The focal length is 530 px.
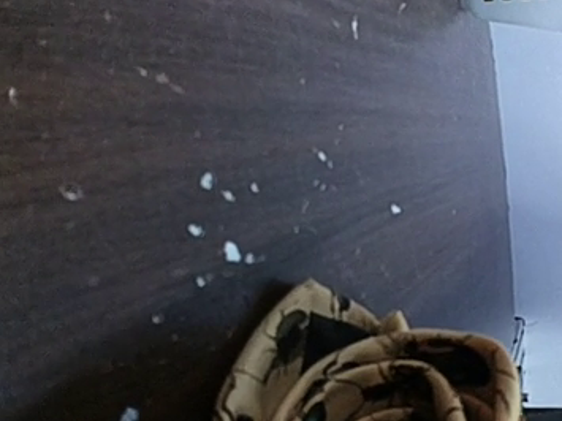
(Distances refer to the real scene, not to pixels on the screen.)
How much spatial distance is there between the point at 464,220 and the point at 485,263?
0.074 m

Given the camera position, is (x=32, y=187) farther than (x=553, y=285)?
No

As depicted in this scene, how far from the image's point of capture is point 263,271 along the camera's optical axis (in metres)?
0.117

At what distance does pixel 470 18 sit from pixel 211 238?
0.378 meters

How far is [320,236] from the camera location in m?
0.142

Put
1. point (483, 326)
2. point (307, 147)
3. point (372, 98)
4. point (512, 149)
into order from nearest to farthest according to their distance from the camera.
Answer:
1. point (307, 147)
2. point (372, 98)
3. point (483, 326)
4. point (512, 149)

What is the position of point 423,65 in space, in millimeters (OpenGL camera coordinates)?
(68, 72, -247)

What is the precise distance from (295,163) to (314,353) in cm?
4.7

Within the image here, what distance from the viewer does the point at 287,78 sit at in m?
0.131

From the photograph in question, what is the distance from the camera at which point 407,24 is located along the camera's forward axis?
22.9 centimetres

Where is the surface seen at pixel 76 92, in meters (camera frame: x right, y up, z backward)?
(-0.031, 0.018, -0.076)

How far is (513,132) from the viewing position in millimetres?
549

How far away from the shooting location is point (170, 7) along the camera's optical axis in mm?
94

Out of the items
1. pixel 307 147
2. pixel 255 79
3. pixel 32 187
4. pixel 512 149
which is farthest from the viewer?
pixel 512 149

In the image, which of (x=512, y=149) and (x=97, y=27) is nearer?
(x=97, y=27)

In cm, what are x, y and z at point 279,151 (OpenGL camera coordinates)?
(0.0, 1.4, -12.6)

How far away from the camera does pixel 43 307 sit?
6.8 cm

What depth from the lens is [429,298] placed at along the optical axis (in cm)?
22.9

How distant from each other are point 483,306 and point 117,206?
1.076ft

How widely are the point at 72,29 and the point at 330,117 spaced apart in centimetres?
9.0

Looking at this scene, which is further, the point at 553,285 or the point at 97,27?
the point at 553,285

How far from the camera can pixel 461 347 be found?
109mm

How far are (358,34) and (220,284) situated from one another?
0.362ft
